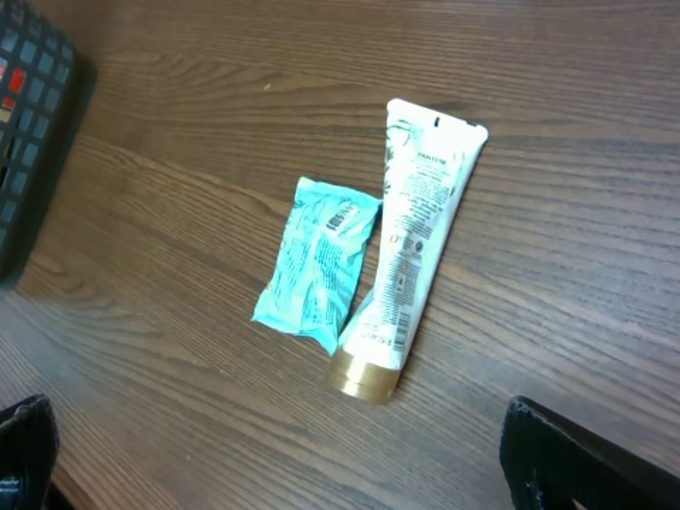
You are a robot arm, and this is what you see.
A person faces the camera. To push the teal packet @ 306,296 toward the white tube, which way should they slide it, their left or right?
Left
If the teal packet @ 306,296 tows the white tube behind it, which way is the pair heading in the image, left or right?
Left
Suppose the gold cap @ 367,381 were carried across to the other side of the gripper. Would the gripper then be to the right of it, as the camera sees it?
Yes
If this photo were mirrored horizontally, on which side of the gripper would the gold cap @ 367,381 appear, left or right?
Left
